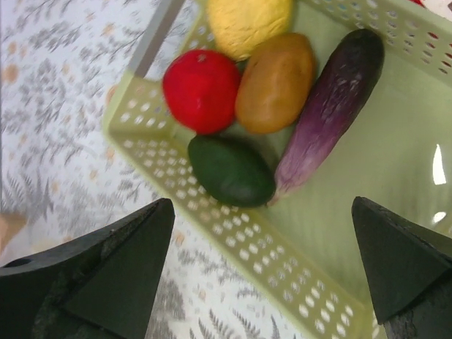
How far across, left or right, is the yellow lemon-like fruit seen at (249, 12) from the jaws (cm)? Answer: left 1.1 centimetres
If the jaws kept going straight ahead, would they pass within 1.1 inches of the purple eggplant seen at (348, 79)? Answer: no
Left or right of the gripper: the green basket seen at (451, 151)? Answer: right
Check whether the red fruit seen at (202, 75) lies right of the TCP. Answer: no
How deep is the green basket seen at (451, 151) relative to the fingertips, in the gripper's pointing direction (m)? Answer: 0.086 metres
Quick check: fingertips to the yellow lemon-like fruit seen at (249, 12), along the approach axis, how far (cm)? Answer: 16.5 centimetres
